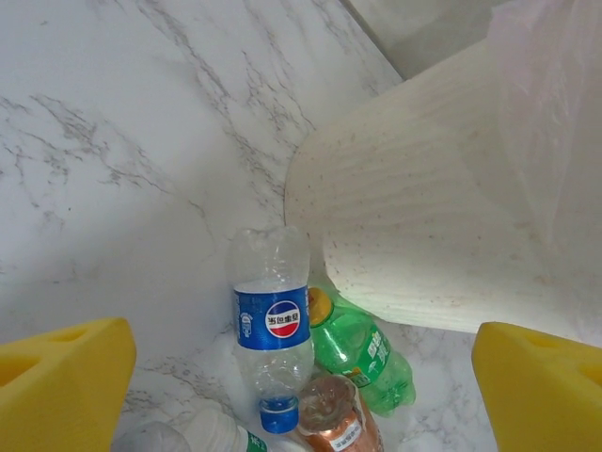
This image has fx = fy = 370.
Prompt: After a vertical cut through the gripper's center, which piece, right or left, should I keep to get rid of the green bottle at pixel (352, 348)?
Response: left

Prompt: Which of the blue cap at pixel (278, 413) or the blue-labelled bottle at pixel (266, 261) survives longer if the picture is cropped downward from its top?
Response: the blue cap

Prompt: If the photo is trimmed a little at a time from the bottom, which of the green bottle at pixel (352, 348) or the blue-labelled bottle at pixel (266, 261) gets cut off first?
Response: the green bottle

